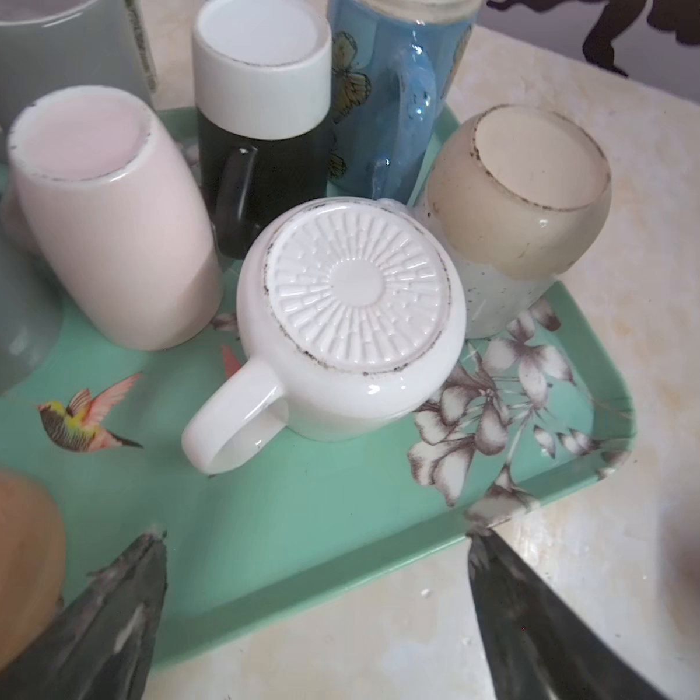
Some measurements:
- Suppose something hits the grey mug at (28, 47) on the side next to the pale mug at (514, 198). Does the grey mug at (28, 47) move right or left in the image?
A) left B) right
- A)
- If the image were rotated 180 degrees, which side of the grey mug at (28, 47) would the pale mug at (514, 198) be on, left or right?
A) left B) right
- A)
